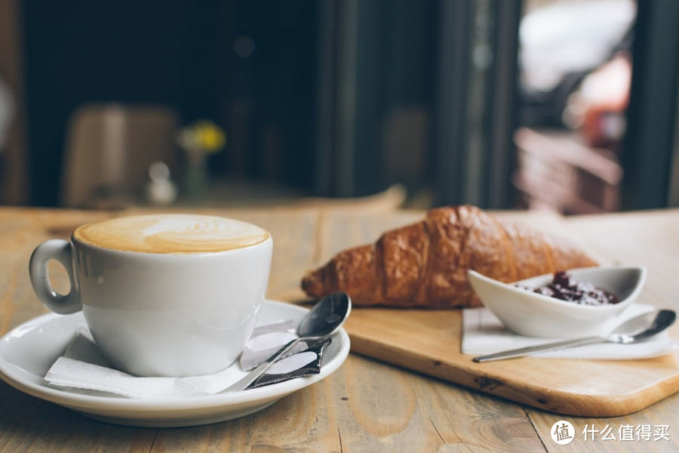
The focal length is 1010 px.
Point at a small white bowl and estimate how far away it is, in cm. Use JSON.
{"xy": [555, 309], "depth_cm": 54.0}
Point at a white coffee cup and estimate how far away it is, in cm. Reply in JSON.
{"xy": [163, 289], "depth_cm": 45.7}
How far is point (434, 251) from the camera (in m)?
0.639
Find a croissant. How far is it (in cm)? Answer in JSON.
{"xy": [442, 260], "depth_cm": 63.4}
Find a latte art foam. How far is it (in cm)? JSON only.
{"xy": [171, 234], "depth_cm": 47.8}
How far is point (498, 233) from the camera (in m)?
0.644
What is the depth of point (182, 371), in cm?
47.9
